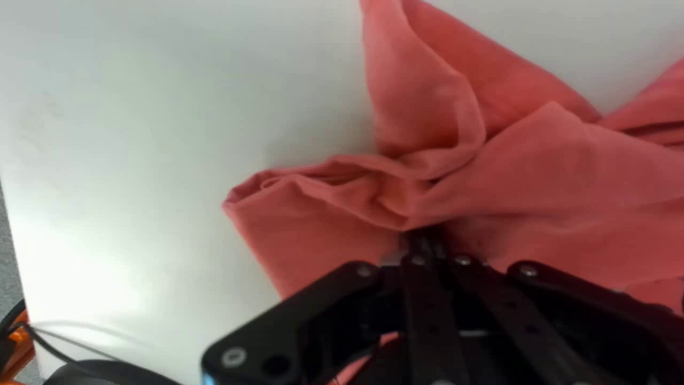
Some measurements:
**Question:** If I'm looking through this camera, how far away is the spot at (x=562, y=112)?
**Answer:** 13.4 cm

**Question:** Which is more close to camera, the spot at (x=105, y=164) or the spot at (x=633, y=288)?
**Answer:** the spot at (x=633, y=288)

**Question:** closer to camera: the spot at (x=99, y=159) or the spot at (x=653, y=274)?
**Answer:** the spot at (x=653, y=274)

**Question:** What's farther from the viewpoint: the spot at (x=404, y=300) or the spot at (x=443, y=145)?
**Answer:** the spot at (x=443, y=145)

**Question:** Estimate, in the real 3D scene, the distance from the spot at (x=633, y=288) to the spot at (x=653, y=274).
**Answer:** 1.0 cm

**Question:** Straight-line distance, the spot at (x=404, y=300) to the spot at (x=105, y=164)?
**Answer:** 16.6 cm

